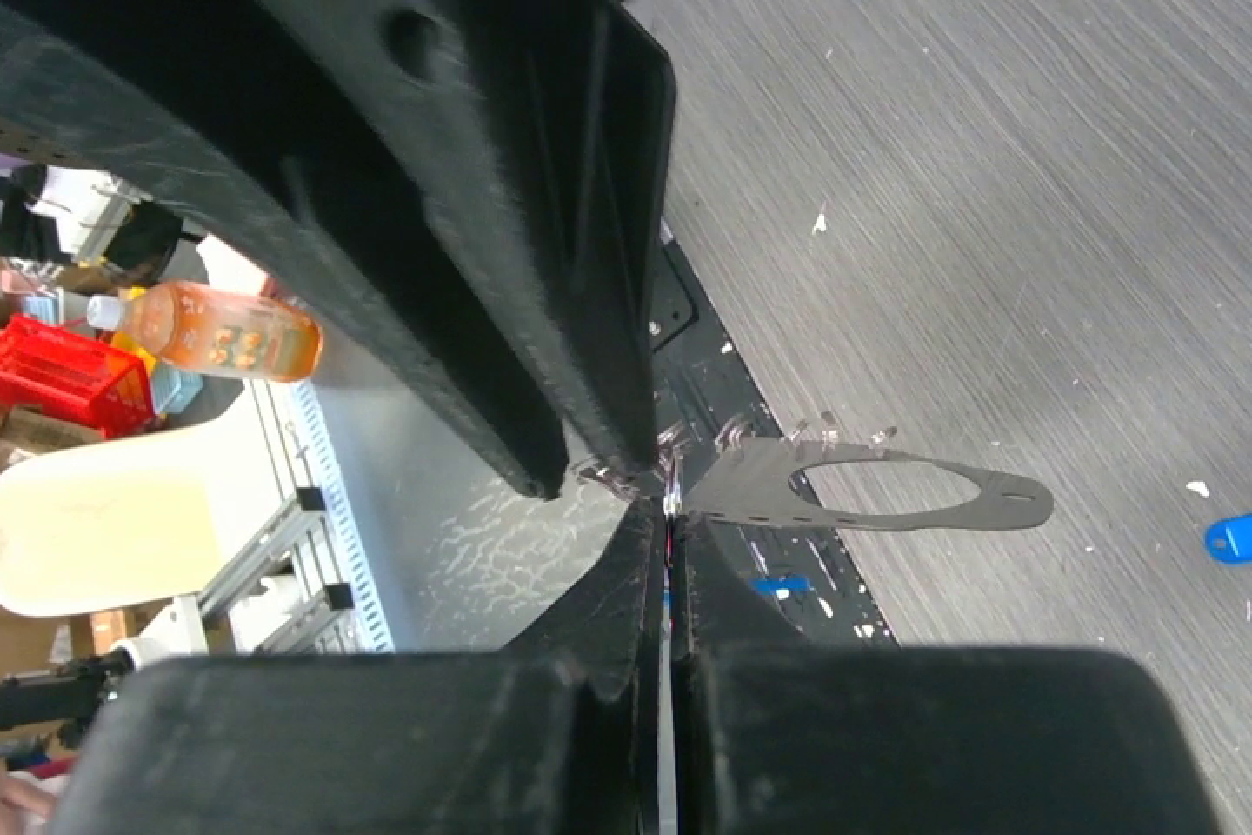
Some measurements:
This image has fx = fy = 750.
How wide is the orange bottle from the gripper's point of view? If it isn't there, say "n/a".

My estimate is 0.086 m.

